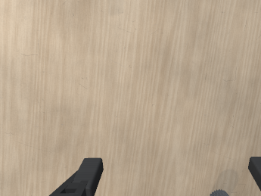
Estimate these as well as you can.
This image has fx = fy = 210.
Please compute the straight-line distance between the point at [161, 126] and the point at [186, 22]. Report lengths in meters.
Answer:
0.094
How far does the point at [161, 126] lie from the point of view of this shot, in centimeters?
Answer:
18.9
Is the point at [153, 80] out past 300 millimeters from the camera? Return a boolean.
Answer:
False
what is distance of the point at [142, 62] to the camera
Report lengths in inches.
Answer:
7.0
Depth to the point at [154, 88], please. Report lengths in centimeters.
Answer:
18.2
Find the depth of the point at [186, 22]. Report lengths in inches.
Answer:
6.8
